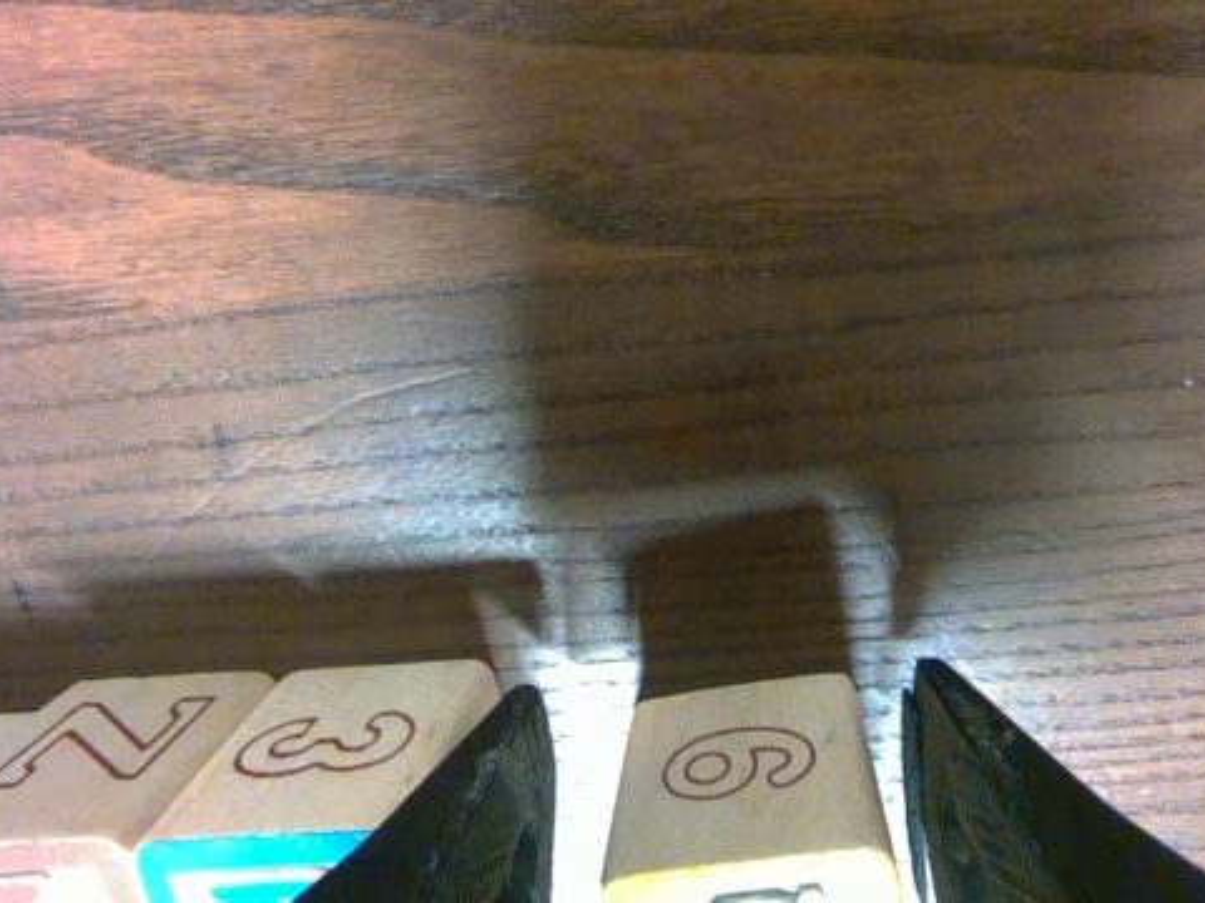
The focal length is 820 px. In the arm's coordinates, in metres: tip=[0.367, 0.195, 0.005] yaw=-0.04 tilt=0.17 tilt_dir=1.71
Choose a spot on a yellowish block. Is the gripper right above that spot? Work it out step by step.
Yellowish block: pixel (741, 778)
Where the gripper would land: (706, 746)
Error right in the image ≈ 0.004 m
Error up in the image ≈ 0.000 m
Image right, in the arm's axes = (cos(yaw), sin(yaw)) = (cos(-0.04), sin(-0.04)) = (0.999, -0.040)
Image up, in the arm's axes = (-sin(yaw), cos(yaw)) = (0.040, 0.999)
Move = error right · image right + error up · image up = 0.004 · (0.999, -0.040) + 0.000 · (0.040, 0.999) = (0.004, 0.000) m
New position = tip + move = (0.367, 0.195) + (0.004, 0.000) = (0.371, 0.195) m
Length of the move = √(0.004² + 0.000²) = 0.004 m
Lined up (within 0.02 m)? 0.004 < 0.02, so yes
